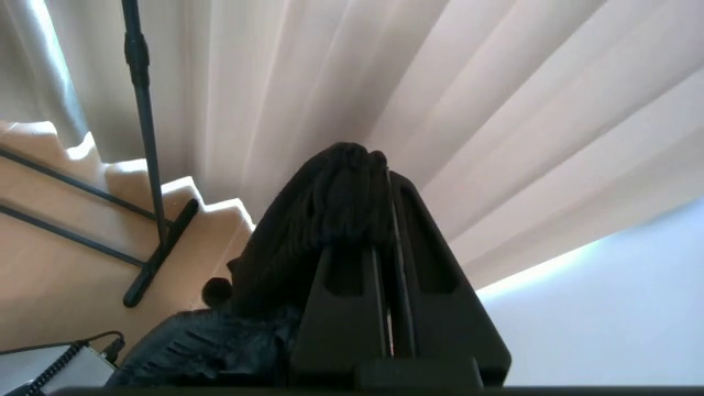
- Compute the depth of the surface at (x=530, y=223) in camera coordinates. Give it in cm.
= 90.1
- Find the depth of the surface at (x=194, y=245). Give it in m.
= 1.236
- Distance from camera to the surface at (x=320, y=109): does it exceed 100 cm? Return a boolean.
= False
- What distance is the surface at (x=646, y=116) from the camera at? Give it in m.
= 0.592
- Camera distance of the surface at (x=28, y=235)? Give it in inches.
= 42.4
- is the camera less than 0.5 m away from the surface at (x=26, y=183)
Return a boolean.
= False
